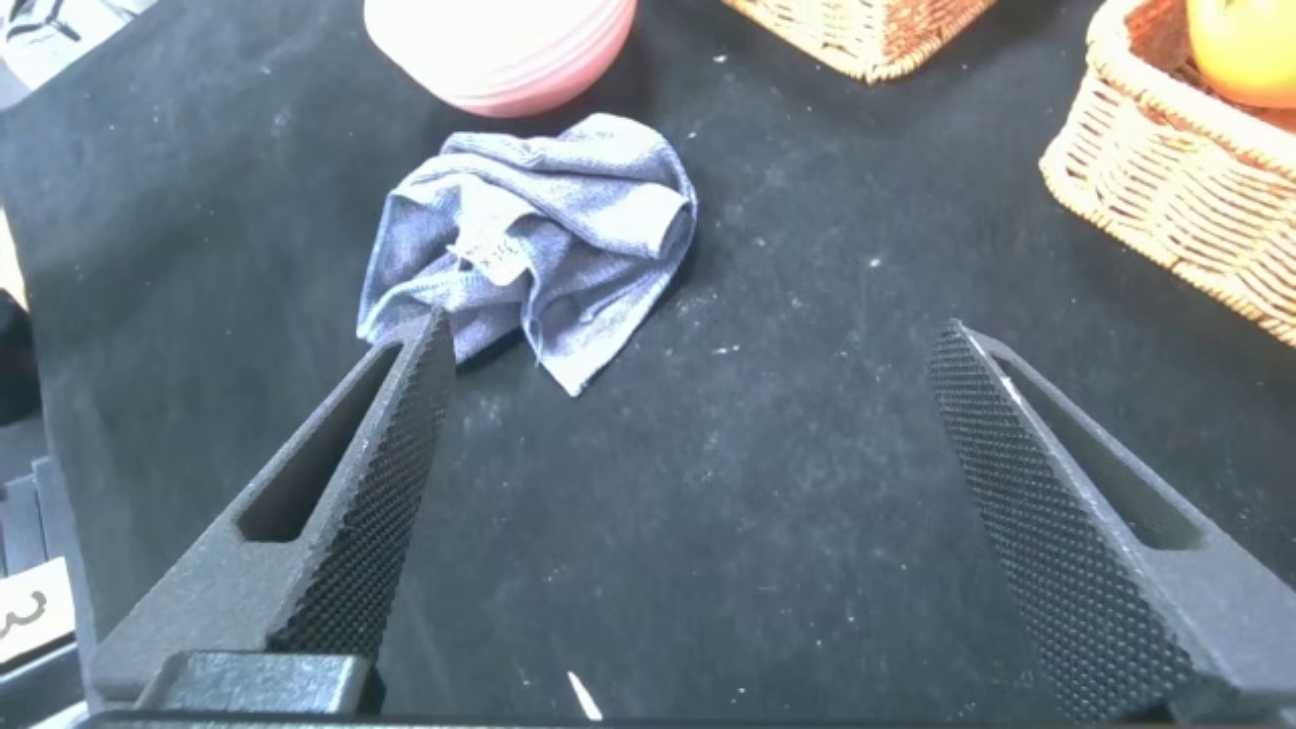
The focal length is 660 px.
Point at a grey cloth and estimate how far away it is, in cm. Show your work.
Position in the image: (525, 241)
Endpoints: (386, 202), (672, 276)
Apparent span = √((672 - 386)² + (276 - 202)²) = 295 px
True span ≈ 13.5 cm
Distance from the camera = focal length × true span / apparent span = 660 × 13.5 / 295 = 30.2 cm
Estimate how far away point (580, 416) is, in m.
0.291
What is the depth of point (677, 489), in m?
0.266
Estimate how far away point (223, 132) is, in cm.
45.6
